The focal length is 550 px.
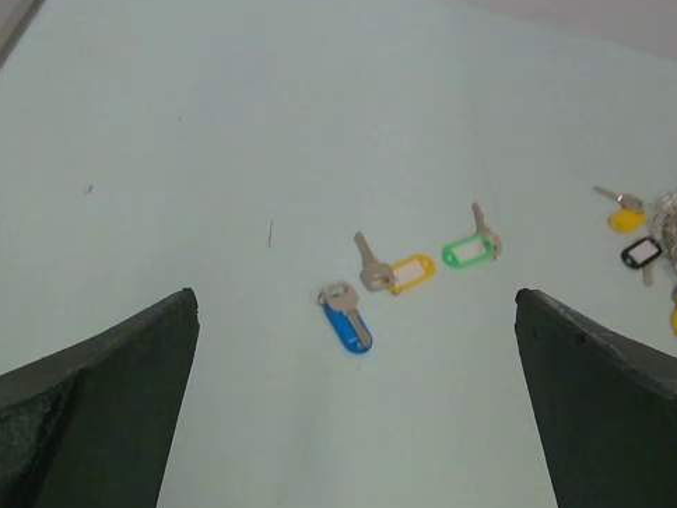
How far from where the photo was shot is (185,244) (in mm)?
407

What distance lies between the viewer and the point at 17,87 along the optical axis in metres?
0.452

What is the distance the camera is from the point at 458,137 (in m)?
0.526

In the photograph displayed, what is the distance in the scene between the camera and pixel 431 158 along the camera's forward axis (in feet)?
1.654

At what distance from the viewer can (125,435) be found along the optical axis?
10.7cm

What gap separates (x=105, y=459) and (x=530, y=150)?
20.33 inches

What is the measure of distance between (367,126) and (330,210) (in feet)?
0.351

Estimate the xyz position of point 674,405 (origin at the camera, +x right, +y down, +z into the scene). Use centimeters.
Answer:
(4.8, 2.1, 7.5)

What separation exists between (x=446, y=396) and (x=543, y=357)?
271 millimetres

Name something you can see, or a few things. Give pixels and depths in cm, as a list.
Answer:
- orange-tagged key (396, 274): 42.9 cm
- blue-tagged key (348, 318): 39.8 cm
- green-tagged key (470, 247): 45.8 cm

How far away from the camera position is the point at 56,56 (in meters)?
0.477

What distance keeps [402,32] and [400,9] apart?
0.043 m

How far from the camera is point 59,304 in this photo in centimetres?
36.6

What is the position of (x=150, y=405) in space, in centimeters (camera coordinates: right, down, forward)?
(-4.0, 3.2, 11.9)

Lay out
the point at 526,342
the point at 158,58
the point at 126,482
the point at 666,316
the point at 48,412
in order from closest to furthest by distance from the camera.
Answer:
the point at 48,412 → the point at 126,482 → the point at 526,342 → the point at 666,316 → the point at 158,58

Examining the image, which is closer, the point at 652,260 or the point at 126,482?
the point at 126,482

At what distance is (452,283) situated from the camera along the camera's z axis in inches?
17.18

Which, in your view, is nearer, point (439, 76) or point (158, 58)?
point (158, 58)
